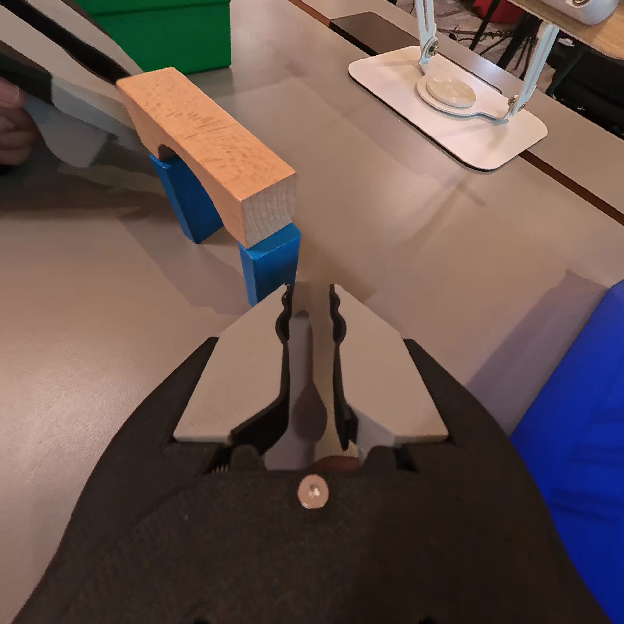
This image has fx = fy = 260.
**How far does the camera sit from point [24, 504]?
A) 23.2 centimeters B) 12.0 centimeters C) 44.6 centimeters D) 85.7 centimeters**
B

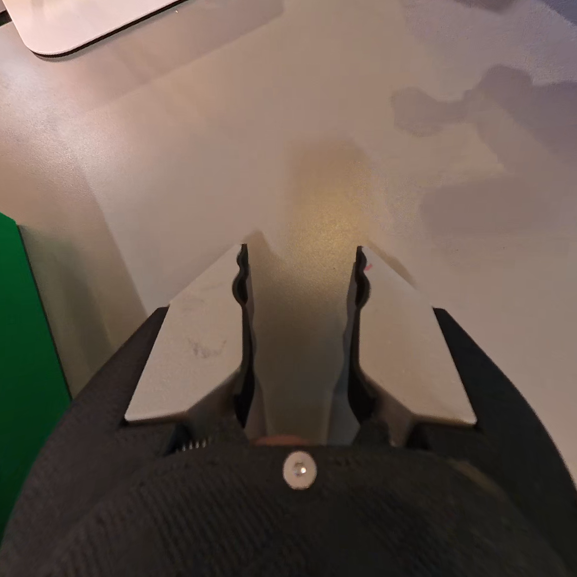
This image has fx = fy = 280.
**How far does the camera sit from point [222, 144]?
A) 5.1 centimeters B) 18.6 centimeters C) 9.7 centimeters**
B

